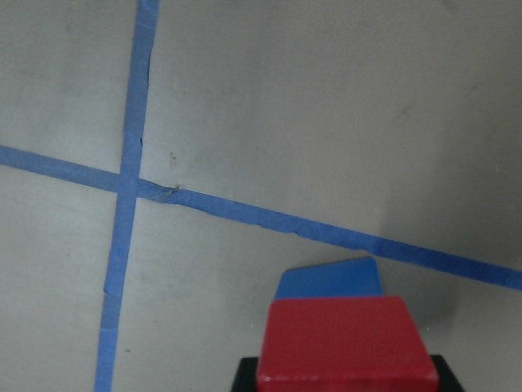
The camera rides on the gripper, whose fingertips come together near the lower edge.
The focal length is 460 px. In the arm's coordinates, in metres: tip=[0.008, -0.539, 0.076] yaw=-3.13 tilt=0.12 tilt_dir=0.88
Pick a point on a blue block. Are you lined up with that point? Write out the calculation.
Blue block: pixel (354, 277)
Where the gripper would land: (340, 381)
Offset right in the image ≈ 0.006 m
Offset up in the image ≈ 0.017 m
Image right, in the arm's axes = (cos(yaw), sin(yaw)) = (cos(-3.13), sin(-3.13)) = (-1.000, -0.012)
Image up, in the arm's axes = (-sin(yaw), cos(yaw)) = (0.012, -1.000)
Move = offset right × image right + offset up × image up = 0.006 × (-1.000, -0.012) + 0.017 × (0.012, -1.000) = (-0.006, -0.017) m
Goal = tip + move = (0.008, -0.539) + (-0.006, -0.017) = (0.002, -0.556) m
Length of the move = √((-0.006)² + (-0.017)²) = 0.018 m
Lined up (within 0.02 m)? 0.018 < 0.02, so yes
